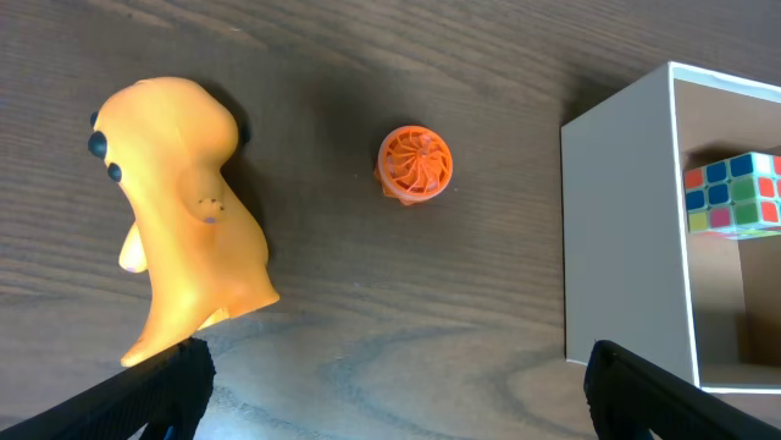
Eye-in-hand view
Question: Position of the orange toy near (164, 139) w.r.t. the fingertips, camera axes x right, y down, z forward, in inches.
Answer: (-4.5, -2.9, 4.0)

